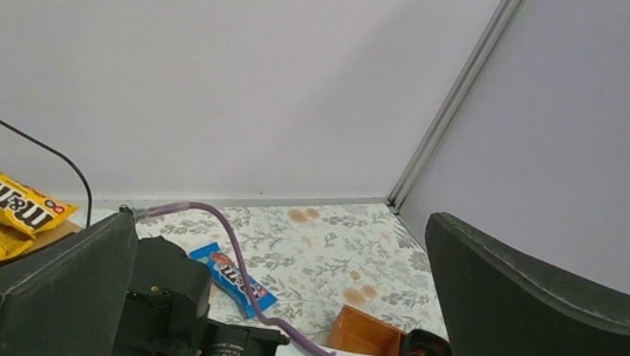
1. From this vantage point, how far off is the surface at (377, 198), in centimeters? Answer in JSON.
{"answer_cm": 116.6}
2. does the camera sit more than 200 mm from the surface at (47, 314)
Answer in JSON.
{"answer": false}
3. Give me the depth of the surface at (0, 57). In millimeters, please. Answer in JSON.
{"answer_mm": 604}
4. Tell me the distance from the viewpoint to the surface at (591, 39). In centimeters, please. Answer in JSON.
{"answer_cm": 85.1}
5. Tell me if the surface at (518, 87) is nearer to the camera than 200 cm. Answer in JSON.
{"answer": true}
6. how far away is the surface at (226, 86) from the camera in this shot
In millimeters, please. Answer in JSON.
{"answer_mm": 792}
